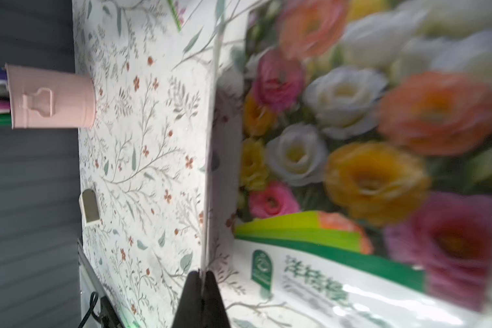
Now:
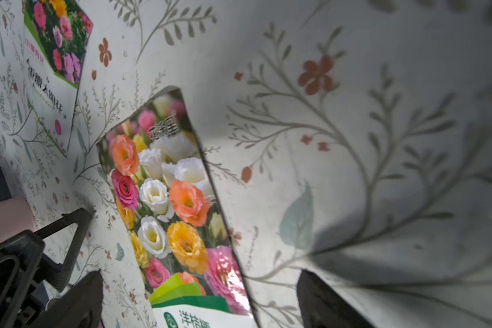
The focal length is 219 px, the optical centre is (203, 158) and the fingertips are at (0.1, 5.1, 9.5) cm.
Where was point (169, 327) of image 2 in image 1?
[255, 268]
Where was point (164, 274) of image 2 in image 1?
[286, 207]
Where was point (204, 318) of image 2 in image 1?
[341, 280]
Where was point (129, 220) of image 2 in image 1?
[261, 124]
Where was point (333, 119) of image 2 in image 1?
out of view
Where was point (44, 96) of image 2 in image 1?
out of view
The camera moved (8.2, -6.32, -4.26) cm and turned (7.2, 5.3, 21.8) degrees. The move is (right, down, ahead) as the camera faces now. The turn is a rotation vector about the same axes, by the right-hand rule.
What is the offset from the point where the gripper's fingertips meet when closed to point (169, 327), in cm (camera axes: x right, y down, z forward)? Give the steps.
In image 1: (255, 268)
Lens distortion: small
Without the rotation = (255, 268) rotated by (-7.2, -5.3, -21.8) degrees = (281, 275)
Parallax in x = 281 - 169 = 112 px
Pixels from centre = 281 - 203 = 78 px
Depth = (focal length * move right - pixels from centre * move ahead) / parallax = (219 * 8.2 - 78 * (-4.26)) / 112 = (1795.8 - (-332.28)) / 112 = 2128.08 / 112 = 19.0 cm
Right of the camera ≈ -2.9 cm
Down from the camera ≈ 13.7 cm
Offset = (right, down, depth) - fingertips = (-2.9, 13.7, 19.0) - (0.1, 5.1, 9.5) = (-3.0, 8.6, 9.5) cm
Between the fingers? no
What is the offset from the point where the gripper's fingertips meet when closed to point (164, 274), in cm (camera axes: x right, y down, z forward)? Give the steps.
In image 1: (286, 207)
Lens distortion: small
Without the rotation = (286, 207) rotated by (-7.2, -5.3, -21.8) degrees = (283, 203)
Parallax in x = 283 - 164 = 119 px
Pixels from centre = 283 - 203 = 80 px
Depth = (focal length * move right - pixels from centre * move ahead) / parallax = (219 * 8.2 - 80 * (-4.26)) / 119 = (1795.8 - (-340.8)) / 119 = 2136.6 / 119 = 18.0 cm
Right of the camera ≈ -3.2 cm
Down from the camera ≈ 8.9 cm
Offset = (right, down, depth) - fingertips = (-3.2, 8.9, 18.0) - (0.1, 5.1, 9.5) = (-3.3, 3.8, 8.5) cm
Between the fingers? no
